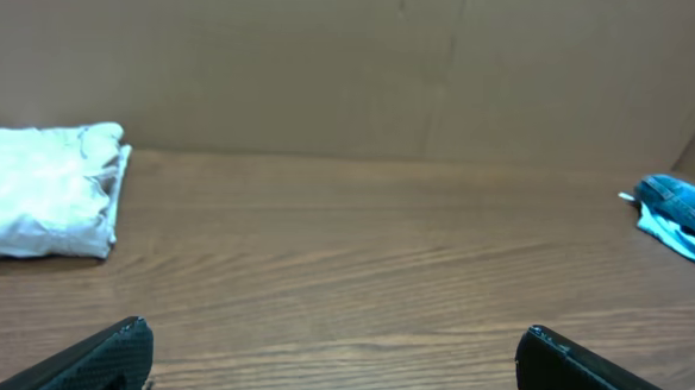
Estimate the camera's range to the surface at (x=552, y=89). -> The depth is 70.9 cm.
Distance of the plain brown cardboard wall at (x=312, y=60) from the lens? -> It's about 56.5 cm away.
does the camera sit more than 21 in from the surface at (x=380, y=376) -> Nope.
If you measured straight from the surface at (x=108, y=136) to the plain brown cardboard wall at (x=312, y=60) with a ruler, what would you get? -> It comes to 28.9 cm.
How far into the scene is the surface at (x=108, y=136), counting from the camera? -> Roughly 46.6 cm.
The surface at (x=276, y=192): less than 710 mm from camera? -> Yep.
